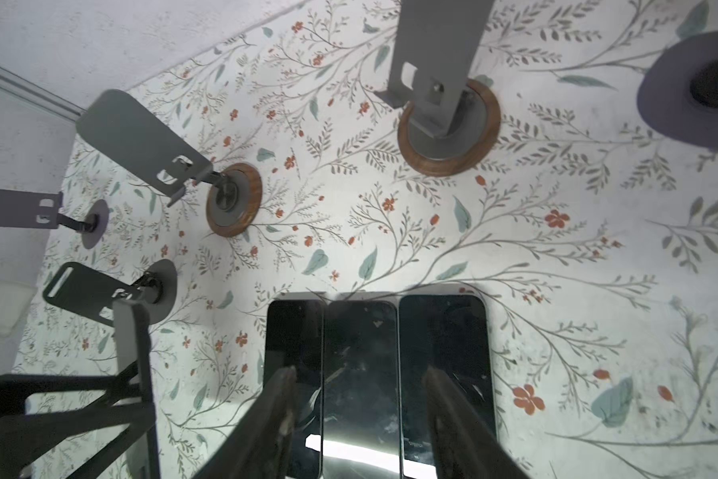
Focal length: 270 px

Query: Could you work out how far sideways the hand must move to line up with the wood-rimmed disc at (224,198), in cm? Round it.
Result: 17 centimeters left.
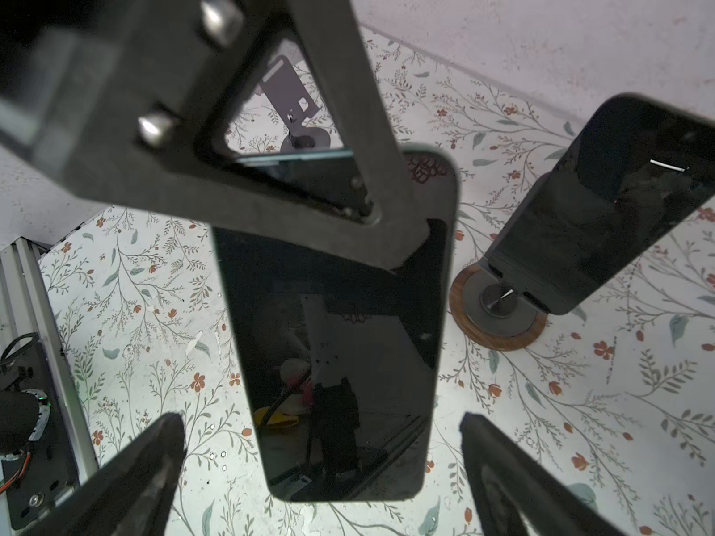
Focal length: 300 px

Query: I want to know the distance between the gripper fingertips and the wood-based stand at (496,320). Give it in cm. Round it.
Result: Approx. 28 centimeters.
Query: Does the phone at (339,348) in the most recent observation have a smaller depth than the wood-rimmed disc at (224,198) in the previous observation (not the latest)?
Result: Yes.
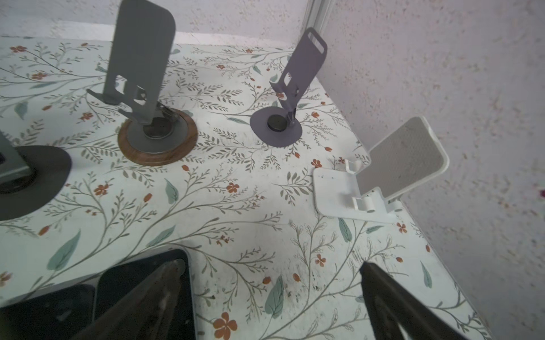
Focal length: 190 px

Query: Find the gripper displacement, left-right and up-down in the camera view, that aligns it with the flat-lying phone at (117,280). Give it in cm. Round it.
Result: 13 centimeters left, then 6 centimeters down.
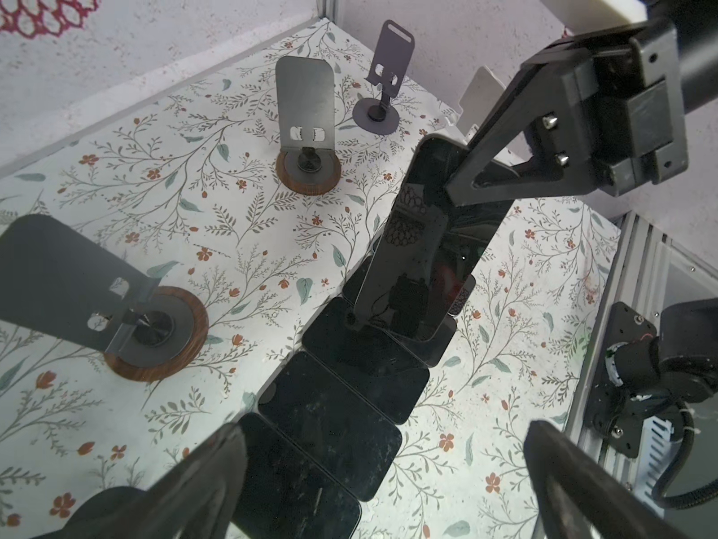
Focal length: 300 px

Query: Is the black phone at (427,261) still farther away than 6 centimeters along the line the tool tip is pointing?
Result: Yes.
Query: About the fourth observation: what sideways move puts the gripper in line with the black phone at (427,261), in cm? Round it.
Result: 3 centimeters right.
